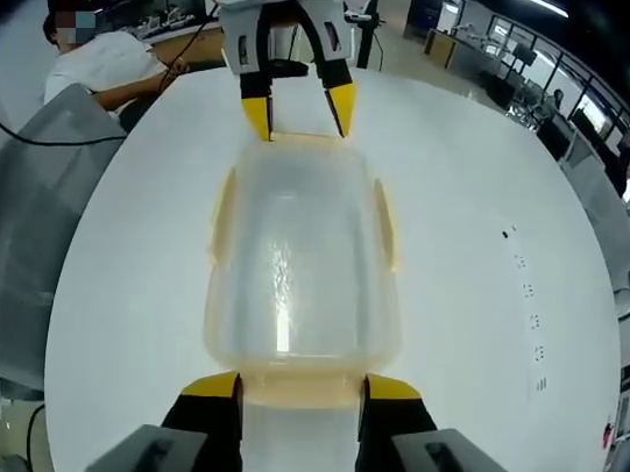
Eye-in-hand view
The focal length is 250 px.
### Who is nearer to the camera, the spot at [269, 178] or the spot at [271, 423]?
the spot at [271, 423]

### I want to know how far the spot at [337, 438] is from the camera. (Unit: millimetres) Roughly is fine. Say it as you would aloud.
one hundred forty millimetres

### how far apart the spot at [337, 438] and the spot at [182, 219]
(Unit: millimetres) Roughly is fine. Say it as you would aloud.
two hundred fifty-three millimetres

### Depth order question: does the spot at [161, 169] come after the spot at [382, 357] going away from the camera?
yes

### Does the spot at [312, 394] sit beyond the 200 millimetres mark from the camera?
no

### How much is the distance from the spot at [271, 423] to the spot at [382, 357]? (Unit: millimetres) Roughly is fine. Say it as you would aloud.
one hundred three millimetres

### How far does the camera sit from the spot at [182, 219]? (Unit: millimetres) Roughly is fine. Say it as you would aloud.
two hundred thirty-one millimetres

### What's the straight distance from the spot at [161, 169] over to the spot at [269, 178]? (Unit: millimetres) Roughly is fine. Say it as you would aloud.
one hundred sixty-two millimetres

